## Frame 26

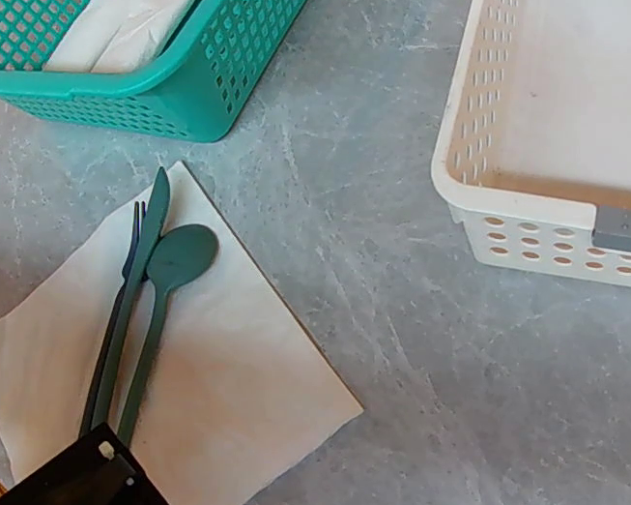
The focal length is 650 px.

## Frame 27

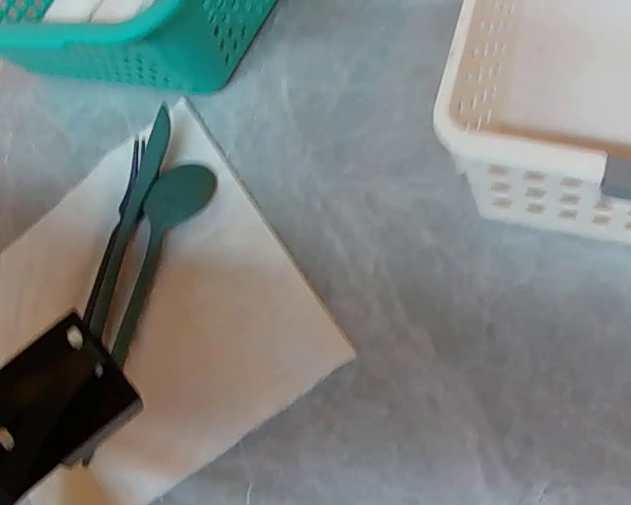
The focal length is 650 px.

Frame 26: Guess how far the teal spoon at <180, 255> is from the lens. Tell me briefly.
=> Around 36.1 centimetres.
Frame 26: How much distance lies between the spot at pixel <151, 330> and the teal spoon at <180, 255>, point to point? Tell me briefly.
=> 4.5 centimetres
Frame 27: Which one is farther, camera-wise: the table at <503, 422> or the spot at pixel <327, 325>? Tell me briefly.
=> Looks like the spot at pixel <327, 325>.
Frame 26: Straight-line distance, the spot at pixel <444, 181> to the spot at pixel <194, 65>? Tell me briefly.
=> 15.8 centimetres or so.
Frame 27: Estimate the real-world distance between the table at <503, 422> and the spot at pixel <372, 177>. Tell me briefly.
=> ~13.8 centimetres
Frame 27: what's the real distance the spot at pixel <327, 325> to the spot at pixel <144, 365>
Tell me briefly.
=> It comes to 9.9 centimetres.
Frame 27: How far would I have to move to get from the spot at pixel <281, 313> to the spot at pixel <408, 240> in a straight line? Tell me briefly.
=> approx 7.0 centimetres
